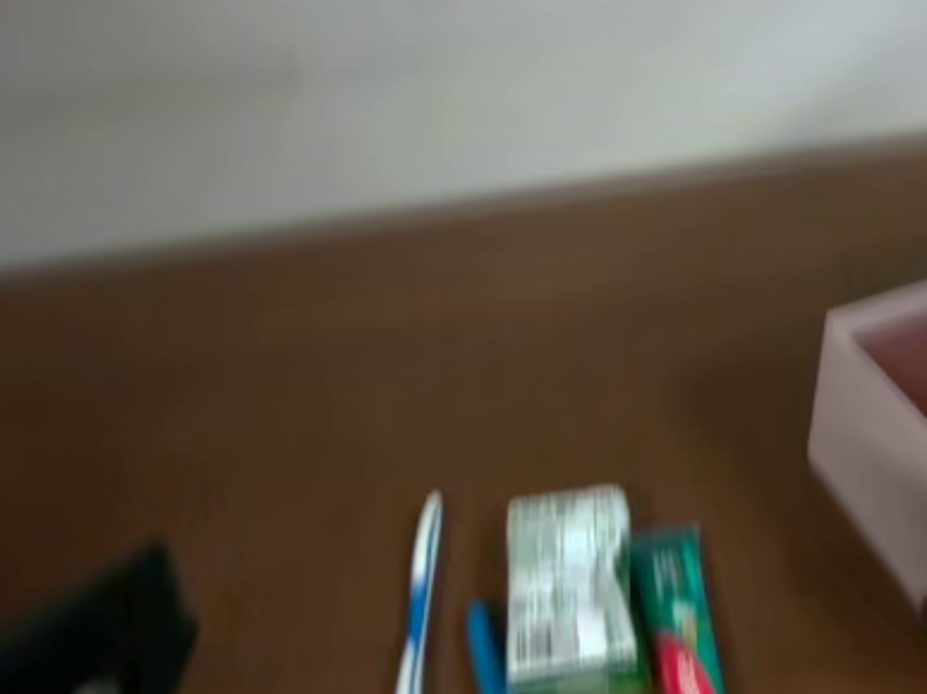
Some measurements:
how much further does the gripper need to advance to be level with the blue-and-white toothbrush
Tell me briefly.
Close to 20.1 centimeters.

Please say if the blue-and-white toothbrush is on the left or right of the tool. Tell me briefly.
Left for the blue-and-white toothbrush.

